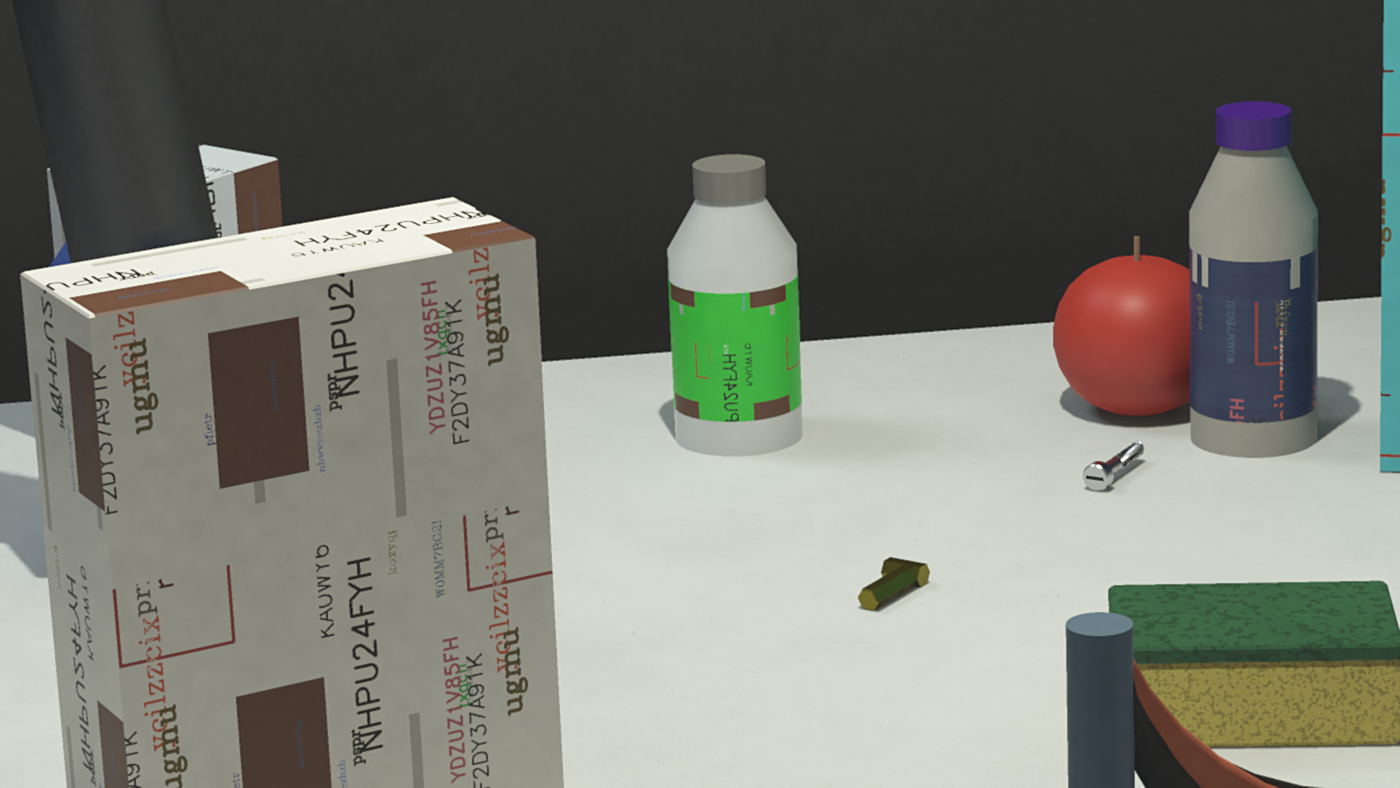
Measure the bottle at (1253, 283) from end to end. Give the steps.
True size ≈ 14.4 cm
Edge pixels: (1253, 102), (1253, 457)
Size in pixels = 457 − 102 = 355 px
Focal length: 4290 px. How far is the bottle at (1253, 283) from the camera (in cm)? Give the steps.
Distance from the camera = focal length × true size / size in pixels = 4290 × 14.4 / 355 = 174.0 cm
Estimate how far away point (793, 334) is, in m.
1.775
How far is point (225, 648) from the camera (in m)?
1.331
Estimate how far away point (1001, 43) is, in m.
2.015
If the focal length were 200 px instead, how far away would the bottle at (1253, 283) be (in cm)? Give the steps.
Distance from the camera = focal length × true size / size in pixels = 200 × 14.4 / 355 = 8.1 cm
